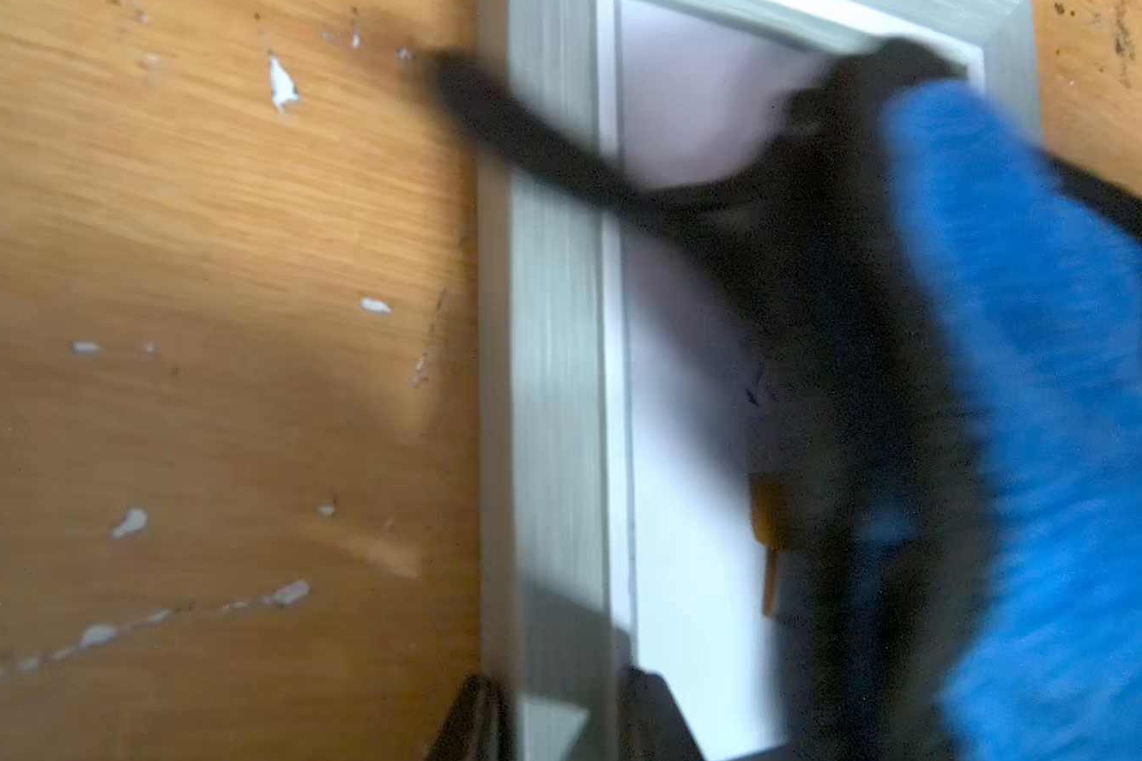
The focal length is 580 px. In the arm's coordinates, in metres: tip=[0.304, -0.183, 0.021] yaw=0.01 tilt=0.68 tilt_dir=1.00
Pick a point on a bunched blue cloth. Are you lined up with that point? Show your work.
Bunched blue cloth: at (1091, 479)
Spot straight below the gripper: (540, 693)
Error right in the image ~ 0.078 m
Error up in the image ~ 0.033 m
Image right, in the arm's axes = (cos(yaw), sin(yaw)) = (cos(0.01), sin(0.01)) = (1.000, 0.010)
Image up, in the arm's axes = (-sin(yaw), cos(yaw)) = (-0.010, 1.000)
Move = error right * image right + error up * image up = 0.078 * (1.000, 0.010) + 0.033 * (-0.010, 1.000) = (0.078, 0.034) m
Target = tip + move = (0.304, -0.183) + (0.078, 0.034) = (0.382, -0.149) m
Length of the move = sqrt(0.078**2 + 0.034**2) = 0.085 m
Lined up (within 0.02 m)? 0.085 >= 0.02, so no
